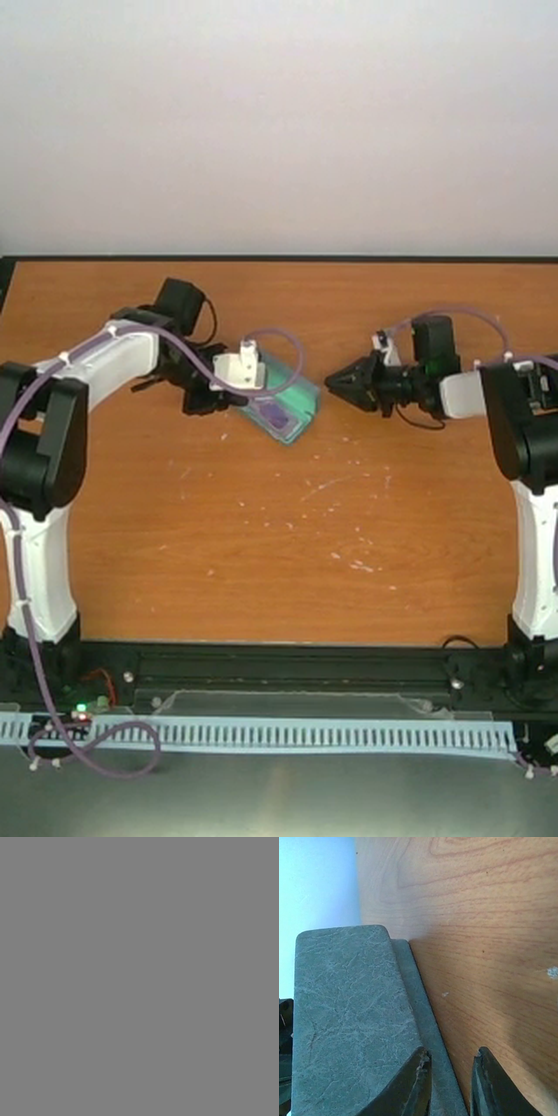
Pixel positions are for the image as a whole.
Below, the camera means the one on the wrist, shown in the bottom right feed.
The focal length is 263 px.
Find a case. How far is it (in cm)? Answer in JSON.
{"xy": [349, 1021], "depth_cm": 14.4}
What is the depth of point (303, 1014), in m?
0.143
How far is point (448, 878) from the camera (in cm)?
13.9
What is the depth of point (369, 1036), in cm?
13.9
